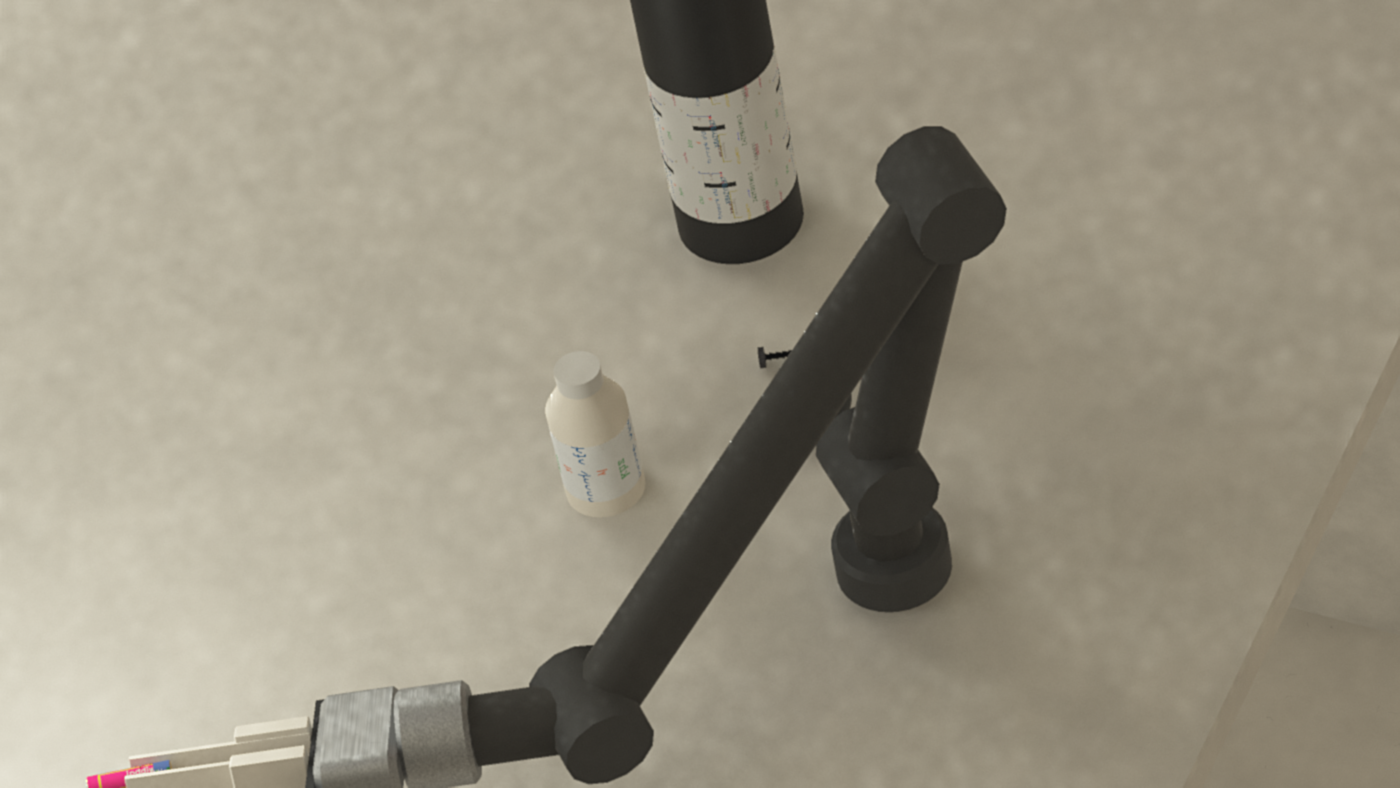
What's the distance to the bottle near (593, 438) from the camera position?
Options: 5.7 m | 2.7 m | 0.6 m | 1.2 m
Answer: 2.7 m
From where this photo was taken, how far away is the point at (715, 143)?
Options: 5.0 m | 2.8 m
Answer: 2.8 m
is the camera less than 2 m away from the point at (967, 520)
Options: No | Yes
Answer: No
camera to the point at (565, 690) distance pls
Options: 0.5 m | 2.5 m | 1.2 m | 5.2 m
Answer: 2.5 m
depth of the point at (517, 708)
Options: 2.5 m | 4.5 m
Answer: 2.5 m
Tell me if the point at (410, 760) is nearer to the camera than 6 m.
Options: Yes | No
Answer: Yes
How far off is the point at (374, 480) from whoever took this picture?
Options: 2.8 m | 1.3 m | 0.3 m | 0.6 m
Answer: 2.8 m
